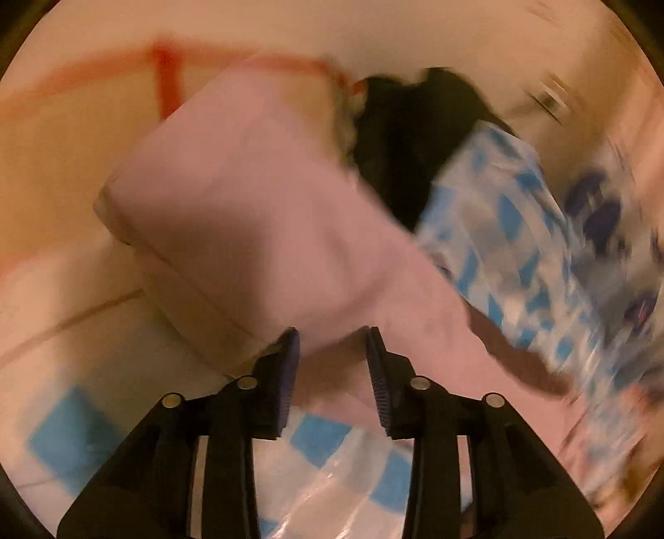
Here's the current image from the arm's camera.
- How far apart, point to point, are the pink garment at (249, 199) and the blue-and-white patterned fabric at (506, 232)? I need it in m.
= 0.305
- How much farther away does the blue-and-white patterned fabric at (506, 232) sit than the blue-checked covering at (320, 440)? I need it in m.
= 0.120
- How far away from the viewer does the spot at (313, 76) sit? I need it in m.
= 0.222
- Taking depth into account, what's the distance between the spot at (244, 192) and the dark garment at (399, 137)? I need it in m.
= 0.230
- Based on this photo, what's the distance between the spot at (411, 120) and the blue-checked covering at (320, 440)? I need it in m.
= 0.339
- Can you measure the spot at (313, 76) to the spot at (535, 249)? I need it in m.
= 0.382
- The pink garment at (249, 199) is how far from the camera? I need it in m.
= 0.129
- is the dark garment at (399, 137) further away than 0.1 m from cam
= Yes.
